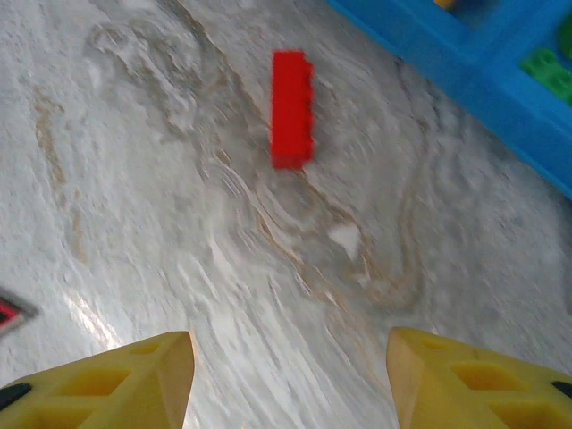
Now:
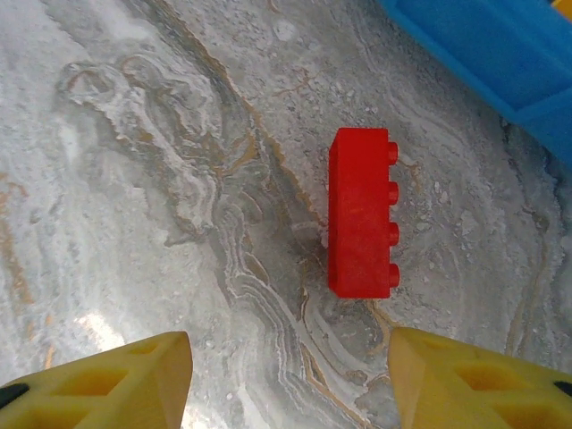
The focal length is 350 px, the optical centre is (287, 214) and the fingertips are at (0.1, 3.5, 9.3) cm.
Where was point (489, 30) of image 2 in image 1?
out of view
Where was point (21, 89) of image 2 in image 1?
[62, 42]
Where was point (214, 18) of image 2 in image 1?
out of view
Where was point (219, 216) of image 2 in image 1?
[197, 123]
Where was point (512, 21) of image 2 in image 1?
out of view
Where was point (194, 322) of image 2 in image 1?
[179, 194]
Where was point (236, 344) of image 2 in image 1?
[208, 209]
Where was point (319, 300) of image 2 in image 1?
[267, 178]
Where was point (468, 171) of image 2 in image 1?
[373, 93]
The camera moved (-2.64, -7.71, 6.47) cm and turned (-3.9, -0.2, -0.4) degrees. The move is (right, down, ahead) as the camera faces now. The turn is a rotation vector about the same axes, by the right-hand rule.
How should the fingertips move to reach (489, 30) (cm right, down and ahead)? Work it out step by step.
Same point in image 1: out of view, so can't triangulate
Depth ≈ 12.2 cm
Right of the camera = (x − centre x) × depth / focal length = (489 − 287) × 12.2 / 350 = 7.0 cm
Down from the camera = (y − centre y) × depth / focal length = (30 − 214) × 12.2 / 350 = -6.4 cm
Offset = (right, down, depth) − fingertips = (7.0, -6.4, 12.2) − (0.1, 3.5, 9.3) = (6.9, -9.9, 2.9) cm
If I closed now, would that point be between the fingertips? no
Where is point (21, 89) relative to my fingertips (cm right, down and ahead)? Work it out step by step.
Same point in image 1: (62, 42)
Lens distortion: small
Corrected for the turn = (62, 42) rotated by (3.9, 0.2, 0.4) degrees = (57, 10)
Parallax in y = 10 − 89 = -79 px
Pixels from centre = 10 − 214 = -204 px
Depth = (focal length × move down − pixels from centre × move ahead) / parallax = (350 × (-7.71) − (-204) × 6.47) / (-79) = (-2698.5 − (-1319.88)) / (-79) = -1378.62 / (-79) = 17.5 cm
Right of the camera = (x − centre x) × depth / focal length = (21 − 287) × 17.5 / 350 = -13.3 cm
Down from the camera = (y − centre y) × depth / focal length = (89 − 214) × 17.5 / 350 = -6.2 cm
Offset = (right, down, depth) − fingertips = (-13.3, -6.2, 17.5) − (0.1, 3.5, 9.3) = (-13.4, -9.7, 8.2) cm
If I closed now, would that point be between the fingertips? no
